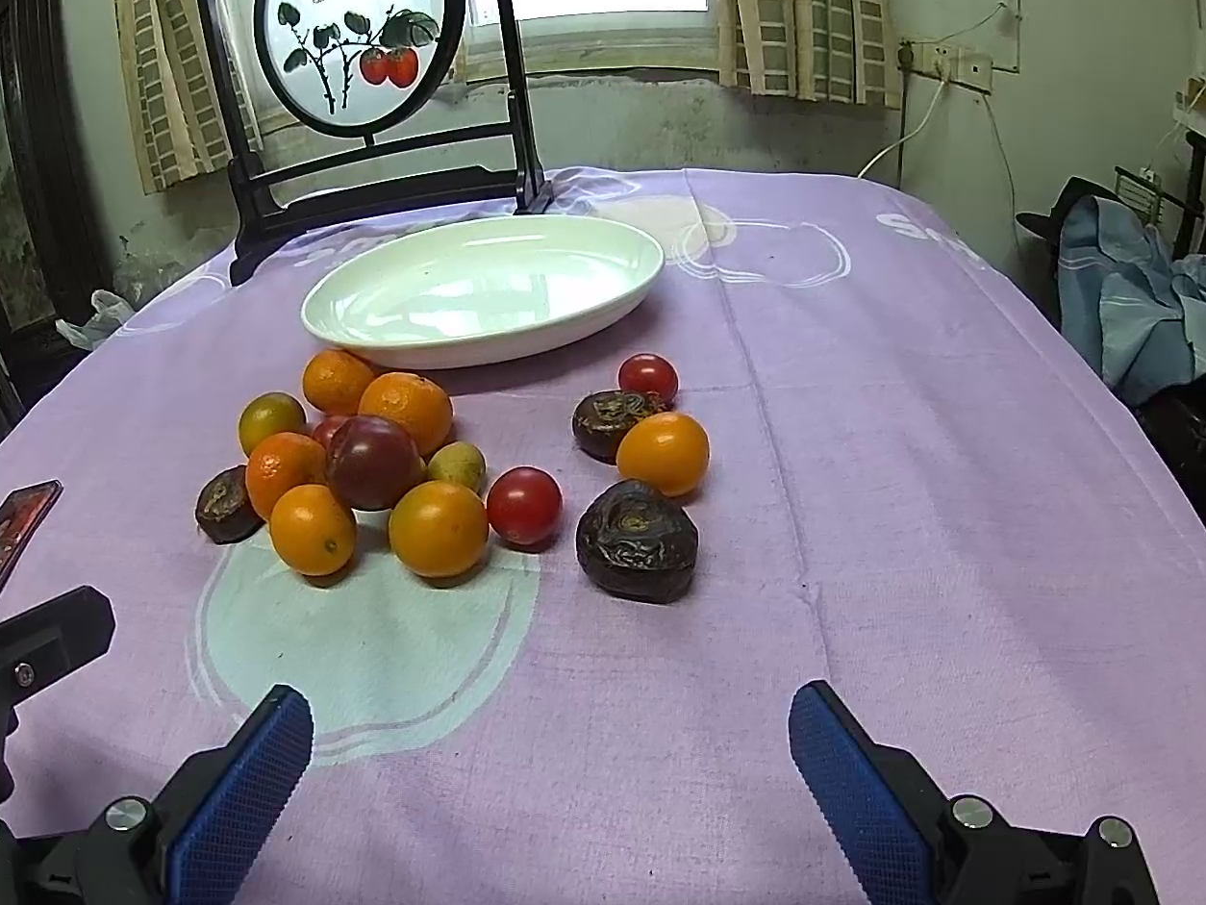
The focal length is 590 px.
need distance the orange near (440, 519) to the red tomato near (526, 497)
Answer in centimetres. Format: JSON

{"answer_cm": 3.4}

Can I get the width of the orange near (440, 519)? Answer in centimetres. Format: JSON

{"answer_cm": 3.7}

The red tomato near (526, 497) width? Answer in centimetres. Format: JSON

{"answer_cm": 2.9}

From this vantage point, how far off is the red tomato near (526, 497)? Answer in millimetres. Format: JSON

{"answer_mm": 227}

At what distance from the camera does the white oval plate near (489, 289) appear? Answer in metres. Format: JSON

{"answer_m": 0.416}

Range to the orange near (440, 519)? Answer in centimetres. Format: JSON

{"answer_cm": 21.3}

